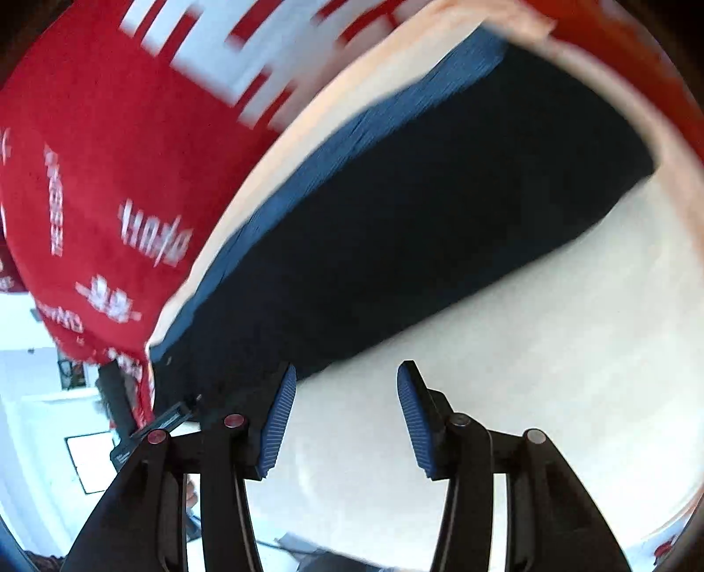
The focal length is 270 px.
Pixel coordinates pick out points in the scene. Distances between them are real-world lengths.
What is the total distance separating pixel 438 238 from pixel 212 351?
32.1 cm

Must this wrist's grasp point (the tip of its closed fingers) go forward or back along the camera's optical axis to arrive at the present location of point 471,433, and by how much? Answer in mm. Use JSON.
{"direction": "back", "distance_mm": 63}

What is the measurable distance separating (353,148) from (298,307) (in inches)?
5.28

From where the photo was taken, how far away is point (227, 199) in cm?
32.3

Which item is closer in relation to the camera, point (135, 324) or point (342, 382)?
point (342, 382)

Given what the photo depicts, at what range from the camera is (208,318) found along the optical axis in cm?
34.3

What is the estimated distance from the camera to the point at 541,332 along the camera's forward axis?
0.113 meters

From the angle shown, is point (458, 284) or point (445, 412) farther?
point (458, 284)

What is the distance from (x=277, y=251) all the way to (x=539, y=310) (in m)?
0.211

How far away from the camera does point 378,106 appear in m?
0.166

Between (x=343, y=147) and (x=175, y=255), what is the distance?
0.366m

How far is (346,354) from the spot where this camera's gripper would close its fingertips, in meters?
0.064

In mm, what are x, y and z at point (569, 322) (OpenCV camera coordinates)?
(114, 13, 103)

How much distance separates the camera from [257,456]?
0.065m

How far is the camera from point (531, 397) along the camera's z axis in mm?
113

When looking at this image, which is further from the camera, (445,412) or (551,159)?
(551,159)

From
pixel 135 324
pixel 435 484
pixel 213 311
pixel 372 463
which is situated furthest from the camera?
pixel 135 324

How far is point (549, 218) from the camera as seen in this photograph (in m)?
0.110

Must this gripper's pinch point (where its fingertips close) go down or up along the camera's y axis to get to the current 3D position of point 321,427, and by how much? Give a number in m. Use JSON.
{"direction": "down", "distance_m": 0.074}

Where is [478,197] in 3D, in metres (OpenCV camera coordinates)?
(0.076, -0.058, 0.136)

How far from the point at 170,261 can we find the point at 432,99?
1.546ft

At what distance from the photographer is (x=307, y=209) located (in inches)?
8.48

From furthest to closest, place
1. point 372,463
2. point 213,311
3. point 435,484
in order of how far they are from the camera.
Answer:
point 213,311 → point 372,463 → point 435,484

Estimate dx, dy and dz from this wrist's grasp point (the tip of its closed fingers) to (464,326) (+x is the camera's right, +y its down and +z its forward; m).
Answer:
(0.065, -0.020, 0.012)

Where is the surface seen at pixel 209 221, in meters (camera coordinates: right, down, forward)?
(-0.201, -0.112, 0.350)

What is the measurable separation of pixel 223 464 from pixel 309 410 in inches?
6.69

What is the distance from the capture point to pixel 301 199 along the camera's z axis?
22.0 centimetres
